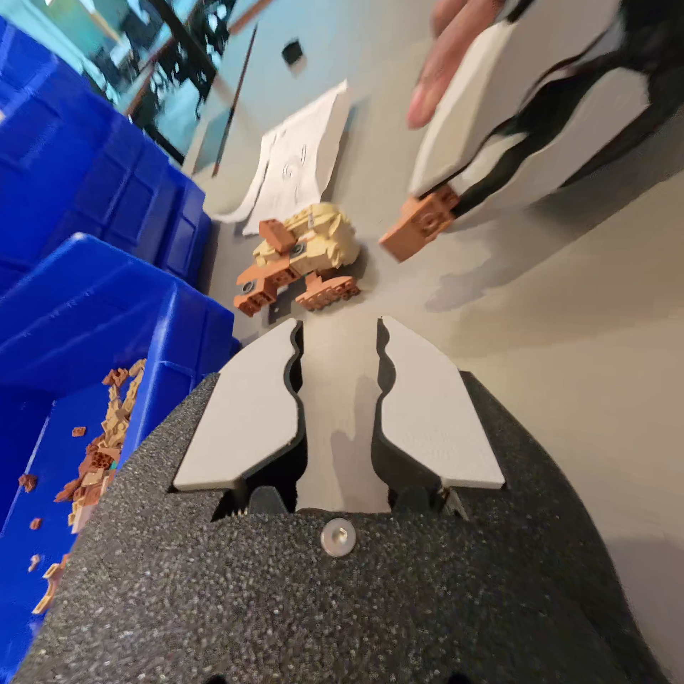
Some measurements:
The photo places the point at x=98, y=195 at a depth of 25.0 cm.
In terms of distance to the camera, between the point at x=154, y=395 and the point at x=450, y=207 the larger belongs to the point at x=154, y=395.
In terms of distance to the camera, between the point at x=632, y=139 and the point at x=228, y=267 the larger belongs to the point at x=228, y=267.
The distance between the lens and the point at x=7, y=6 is 436.7 cm.
